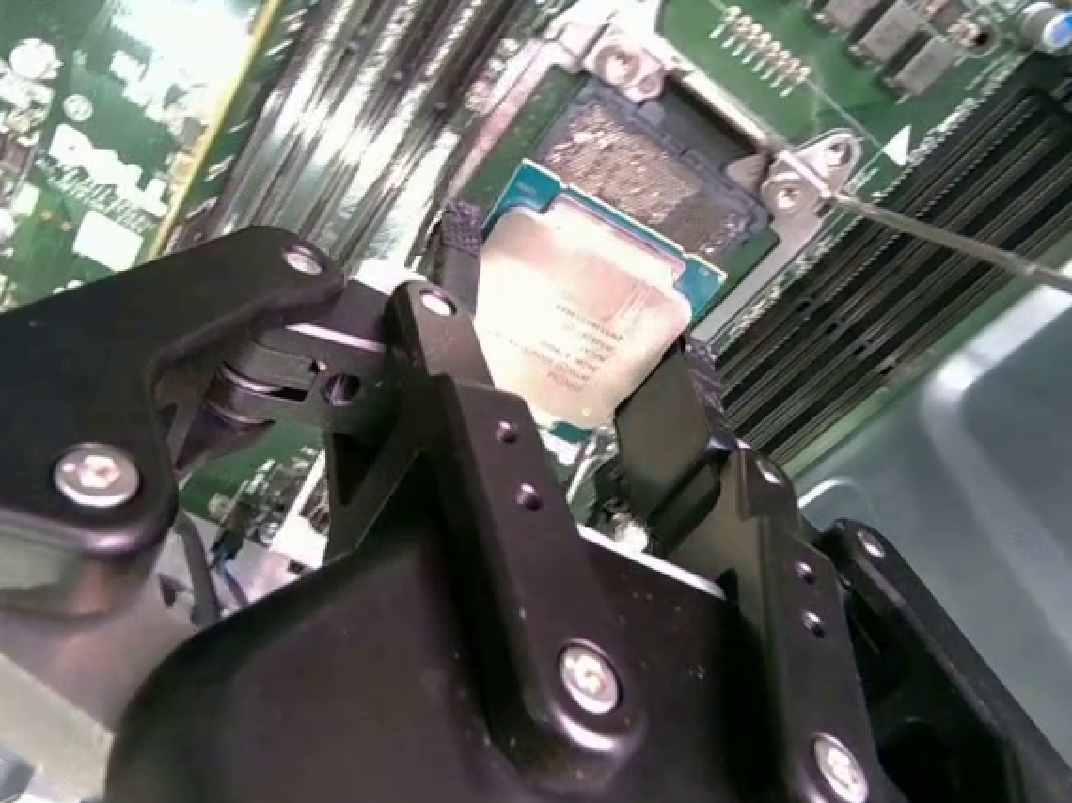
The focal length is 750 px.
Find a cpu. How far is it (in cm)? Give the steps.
Location: (567, 328)
Edge pixels: (478, 255), (657, 363)
Size in the image = √((657 - 478)² + (363 - 255)²) = 209 px
True size ≈ 4.2 cm
Depth = focal length · true size / size in the image = 750 · 4.2 / 209 = 15.1 cm
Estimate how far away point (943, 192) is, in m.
0.16
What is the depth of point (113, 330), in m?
0.08
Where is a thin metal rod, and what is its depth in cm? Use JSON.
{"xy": [961, 241], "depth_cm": 12.7}
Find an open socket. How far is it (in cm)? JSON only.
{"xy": [651, 158], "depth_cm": 15.8}
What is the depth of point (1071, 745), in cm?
12.7
